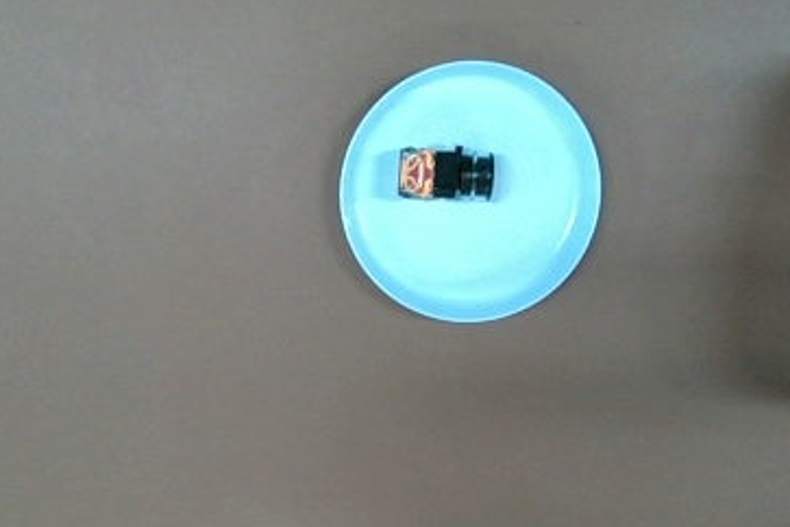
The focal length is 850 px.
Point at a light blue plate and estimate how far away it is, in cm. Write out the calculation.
Location: (455, 260)
Edges: (340, 191), (599, 191)
Size in pixels = 599 - 340 = 259 px
Real size ≈ 18.6 cm
Distance = focal length * real size / size in pixels = 850 * 18.6 / 259 = 61.0 cm
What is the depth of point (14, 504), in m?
0.682
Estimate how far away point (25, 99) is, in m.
0.622
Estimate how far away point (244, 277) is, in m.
0.640
